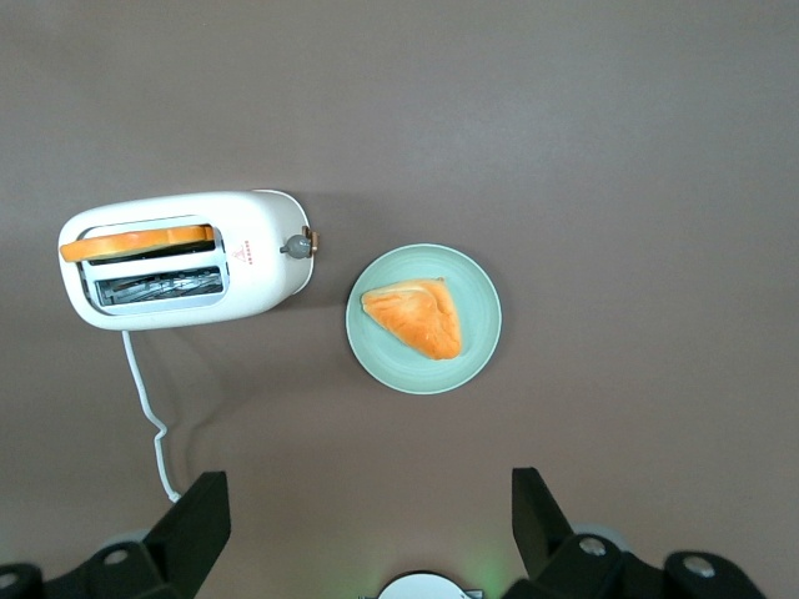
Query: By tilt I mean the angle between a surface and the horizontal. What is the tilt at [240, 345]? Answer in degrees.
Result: 0
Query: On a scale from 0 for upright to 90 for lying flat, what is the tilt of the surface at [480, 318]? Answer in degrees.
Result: 83
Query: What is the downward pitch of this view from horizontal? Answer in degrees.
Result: 79
